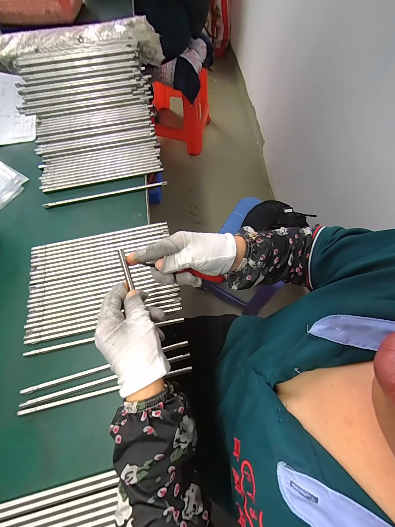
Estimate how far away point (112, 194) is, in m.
0.426
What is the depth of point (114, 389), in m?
0.302
